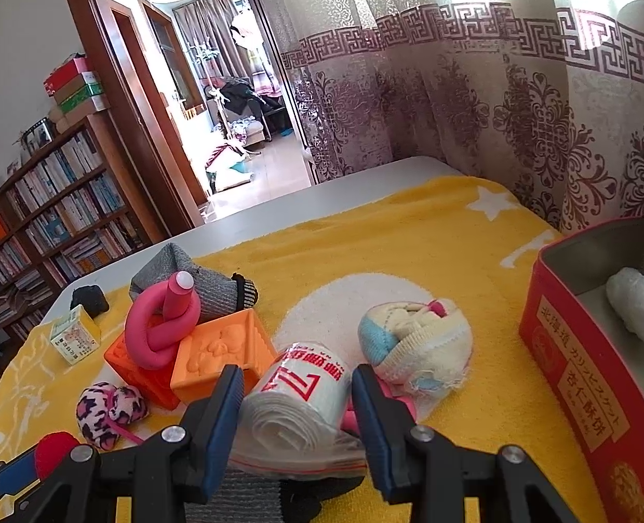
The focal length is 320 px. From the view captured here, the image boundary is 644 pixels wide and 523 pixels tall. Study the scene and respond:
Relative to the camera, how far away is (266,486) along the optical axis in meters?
0.108

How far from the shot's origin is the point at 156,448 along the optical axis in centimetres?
6.1

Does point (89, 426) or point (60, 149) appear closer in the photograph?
point (89, 426)

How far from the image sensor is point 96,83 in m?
1.086

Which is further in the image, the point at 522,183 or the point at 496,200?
the point at 522,183

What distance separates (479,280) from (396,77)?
0.377 meters

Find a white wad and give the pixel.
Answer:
(639,302)

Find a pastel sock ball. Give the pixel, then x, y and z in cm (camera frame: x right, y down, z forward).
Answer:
(413, 338), at (4.5, 3.7, 14.9)

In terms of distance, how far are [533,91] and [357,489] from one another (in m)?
0.429

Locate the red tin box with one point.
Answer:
(600,394)

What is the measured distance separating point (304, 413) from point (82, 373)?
1.070 feet

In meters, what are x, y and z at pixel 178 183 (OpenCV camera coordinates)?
(-0.801, -0.457, 1.639)

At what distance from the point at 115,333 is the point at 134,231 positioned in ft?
4.494

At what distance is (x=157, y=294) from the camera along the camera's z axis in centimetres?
17.7

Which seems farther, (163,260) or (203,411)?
(163,260)

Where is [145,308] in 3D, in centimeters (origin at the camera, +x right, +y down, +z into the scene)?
(-10.7, 2.7, 17.1)

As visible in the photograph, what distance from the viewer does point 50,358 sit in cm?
30.2

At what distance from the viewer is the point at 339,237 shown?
34.6cm

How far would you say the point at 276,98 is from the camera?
4051 mm

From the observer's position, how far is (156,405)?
8.22 inches
